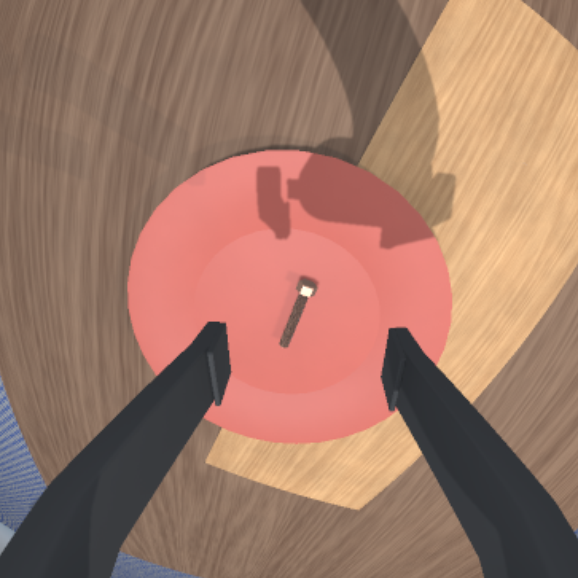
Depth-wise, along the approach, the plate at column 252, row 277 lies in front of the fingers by 12.1 cm.
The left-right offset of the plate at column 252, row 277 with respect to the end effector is 4.2 cm to the left.
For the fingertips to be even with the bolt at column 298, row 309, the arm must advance 11.0 cm.
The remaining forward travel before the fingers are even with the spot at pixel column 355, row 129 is 12.3 cm.
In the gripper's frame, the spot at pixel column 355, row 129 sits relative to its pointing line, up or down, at 8.7 cm up.
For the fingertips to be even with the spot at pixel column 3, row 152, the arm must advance 13.1 cm.
